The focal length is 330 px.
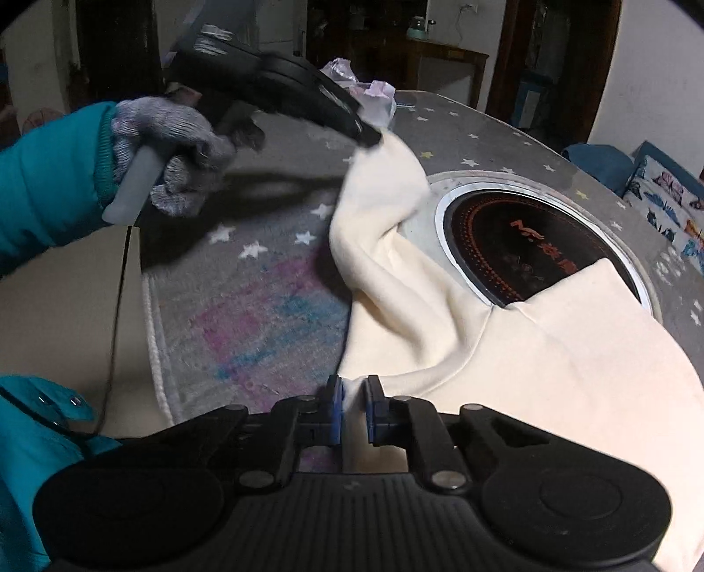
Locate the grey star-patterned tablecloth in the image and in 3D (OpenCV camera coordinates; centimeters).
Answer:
(272, 176), at (-8.4, -13.7, 32.5)

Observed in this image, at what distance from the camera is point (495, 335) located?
0.193m

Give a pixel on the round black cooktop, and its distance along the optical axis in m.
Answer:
(519,247), 0.278 m

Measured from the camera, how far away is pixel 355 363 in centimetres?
17.9

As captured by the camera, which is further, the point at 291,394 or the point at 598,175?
the point at 598,175

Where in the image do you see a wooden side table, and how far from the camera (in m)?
(445, 57), 1.653 m

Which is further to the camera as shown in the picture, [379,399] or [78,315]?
[78,315]

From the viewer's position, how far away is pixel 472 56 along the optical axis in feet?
5.685

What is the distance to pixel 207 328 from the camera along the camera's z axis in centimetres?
19.5

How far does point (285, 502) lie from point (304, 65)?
0.207 m

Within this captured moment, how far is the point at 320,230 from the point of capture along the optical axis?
264 millimetres

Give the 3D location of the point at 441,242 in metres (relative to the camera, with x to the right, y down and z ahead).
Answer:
(0.077, -0.053, 0.270)

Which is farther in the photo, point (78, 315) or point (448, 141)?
point (78, 315)

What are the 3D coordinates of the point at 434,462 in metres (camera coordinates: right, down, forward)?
(0.017, 0.033, 0.061)

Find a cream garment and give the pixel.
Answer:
(506,352)

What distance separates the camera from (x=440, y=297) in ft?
0.714

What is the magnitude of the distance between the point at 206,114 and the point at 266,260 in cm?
11.6

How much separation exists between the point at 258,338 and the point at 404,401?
0.119 metres

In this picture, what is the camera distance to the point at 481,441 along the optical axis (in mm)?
69

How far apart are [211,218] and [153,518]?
27.6 centimetres

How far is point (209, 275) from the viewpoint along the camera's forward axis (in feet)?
0.741
